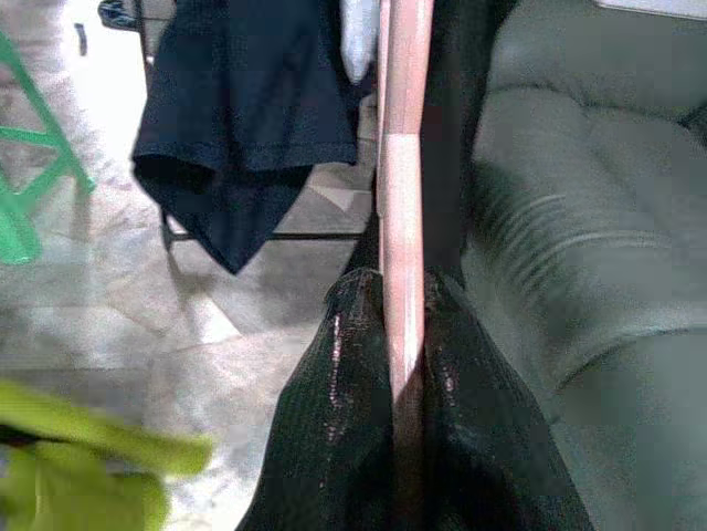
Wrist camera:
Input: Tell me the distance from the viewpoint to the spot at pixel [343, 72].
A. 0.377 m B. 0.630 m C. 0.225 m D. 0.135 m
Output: A. 0.377 m
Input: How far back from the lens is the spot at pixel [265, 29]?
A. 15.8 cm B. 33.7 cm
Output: B. 33.7 cm
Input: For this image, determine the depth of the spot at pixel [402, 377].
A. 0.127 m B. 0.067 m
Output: B. 0.067 m
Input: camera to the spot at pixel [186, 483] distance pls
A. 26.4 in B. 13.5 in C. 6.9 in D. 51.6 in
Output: A. 26.4 in
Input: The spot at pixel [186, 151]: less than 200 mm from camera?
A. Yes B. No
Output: B. No
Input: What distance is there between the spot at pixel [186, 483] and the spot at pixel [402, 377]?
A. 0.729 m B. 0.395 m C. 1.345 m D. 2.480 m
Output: A. 0.729 m
